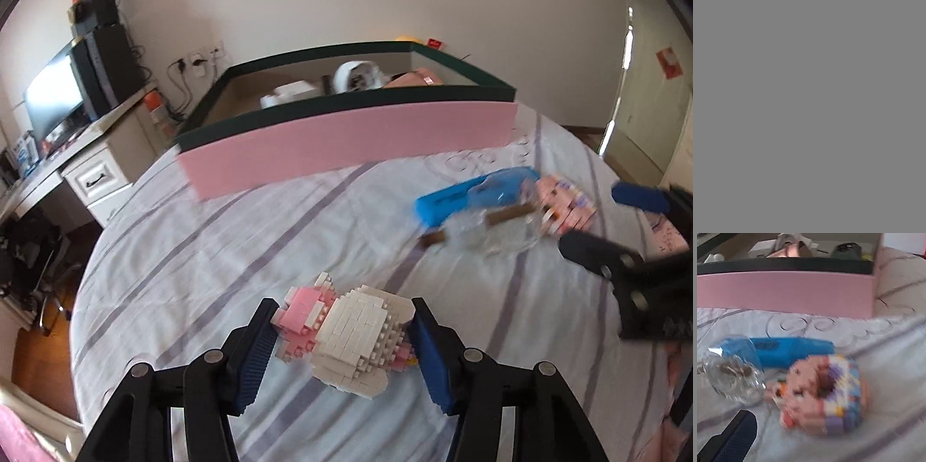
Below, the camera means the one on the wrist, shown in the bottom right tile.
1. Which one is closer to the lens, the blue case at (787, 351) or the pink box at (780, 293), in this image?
the blue case
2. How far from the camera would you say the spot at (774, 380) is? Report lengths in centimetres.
around 15.6 cm
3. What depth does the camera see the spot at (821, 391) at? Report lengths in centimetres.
around 12.7 cm
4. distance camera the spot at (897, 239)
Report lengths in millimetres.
around 1092 mm
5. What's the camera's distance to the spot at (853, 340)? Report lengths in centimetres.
around 17.7 cm
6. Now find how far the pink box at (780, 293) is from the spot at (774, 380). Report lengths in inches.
around 3.6 in
